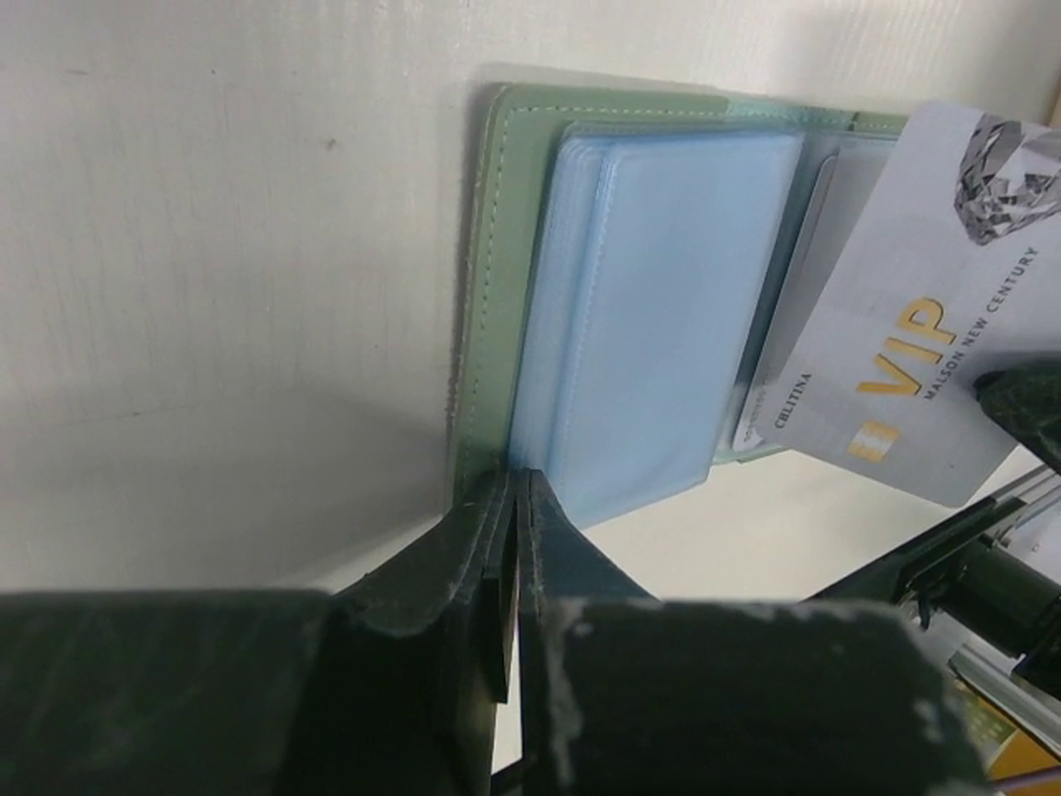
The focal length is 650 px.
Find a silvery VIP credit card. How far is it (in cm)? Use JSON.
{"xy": [940, 297], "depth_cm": 13.9}
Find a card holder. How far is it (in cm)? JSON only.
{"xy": [660, 223], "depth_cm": 12.7}
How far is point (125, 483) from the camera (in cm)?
10.6
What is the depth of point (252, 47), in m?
0.087
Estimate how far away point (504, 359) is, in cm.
13.4
